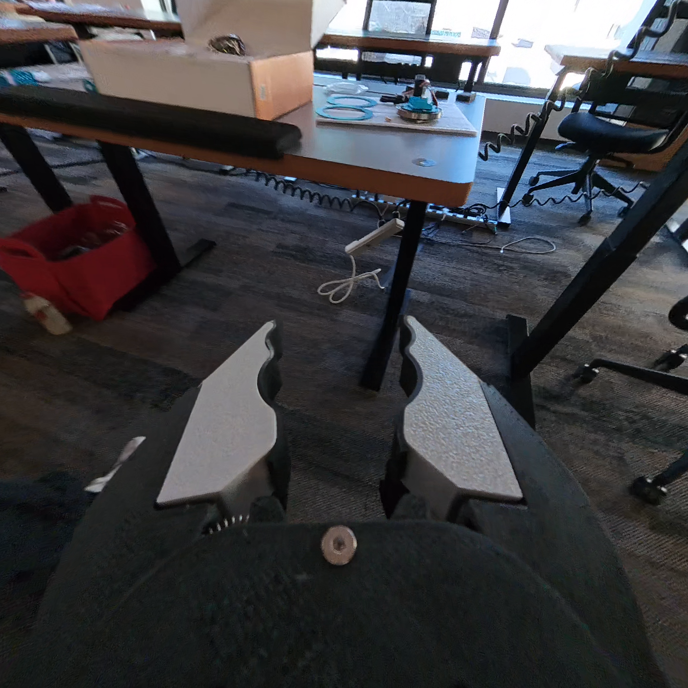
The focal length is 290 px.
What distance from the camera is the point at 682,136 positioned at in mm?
2217

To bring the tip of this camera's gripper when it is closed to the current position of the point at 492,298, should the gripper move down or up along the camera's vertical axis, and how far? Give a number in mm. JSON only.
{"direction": "up", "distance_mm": 196}

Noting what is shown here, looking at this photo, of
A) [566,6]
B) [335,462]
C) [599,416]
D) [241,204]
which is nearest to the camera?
[335,462]

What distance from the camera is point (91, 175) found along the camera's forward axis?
202.0 centimetres

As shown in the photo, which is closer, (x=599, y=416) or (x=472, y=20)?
(x=599, y=416)

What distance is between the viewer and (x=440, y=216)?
179.4 cm

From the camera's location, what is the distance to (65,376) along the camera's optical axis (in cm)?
96.8

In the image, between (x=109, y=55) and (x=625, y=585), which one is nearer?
(x=625, y=585)

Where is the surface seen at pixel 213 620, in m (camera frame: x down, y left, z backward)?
(0.040, 0.019, -0.042)

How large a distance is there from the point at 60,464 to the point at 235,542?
3.601ft

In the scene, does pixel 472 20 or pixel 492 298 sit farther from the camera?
pixel 472 20

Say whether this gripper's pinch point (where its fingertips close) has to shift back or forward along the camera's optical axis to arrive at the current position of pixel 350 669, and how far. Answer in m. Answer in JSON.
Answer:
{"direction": "back", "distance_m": 0.115}

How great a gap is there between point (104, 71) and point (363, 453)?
100.5cm

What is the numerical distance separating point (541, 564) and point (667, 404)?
57.39 inches

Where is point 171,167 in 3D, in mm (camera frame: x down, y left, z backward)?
(-1330, 1297, -2171)

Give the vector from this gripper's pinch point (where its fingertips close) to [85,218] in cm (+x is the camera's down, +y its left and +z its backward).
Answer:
(-52.9, 111.2, -109.2)

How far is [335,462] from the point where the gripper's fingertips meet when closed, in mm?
764

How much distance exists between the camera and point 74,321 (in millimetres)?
1130

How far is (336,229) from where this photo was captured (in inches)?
66.05

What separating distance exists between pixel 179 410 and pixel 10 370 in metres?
1.400

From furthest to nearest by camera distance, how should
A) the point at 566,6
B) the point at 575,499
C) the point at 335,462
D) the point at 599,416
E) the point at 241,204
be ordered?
the point at 566,6 → the point at 241,204 → the point at 599,416 → the point at 335,462 → the point at 575,499

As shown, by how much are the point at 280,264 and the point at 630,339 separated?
5.151 feet

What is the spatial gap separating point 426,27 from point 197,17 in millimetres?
1819

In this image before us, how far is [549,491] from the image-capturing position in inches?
2.44

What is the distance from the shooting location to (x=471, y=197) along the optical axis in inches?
80.22

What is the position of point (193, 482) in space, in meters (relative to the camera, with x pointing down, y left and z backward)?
(0.031, 0.033, -0.064)

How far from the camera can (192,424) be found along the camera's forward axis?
7.8 centimetres
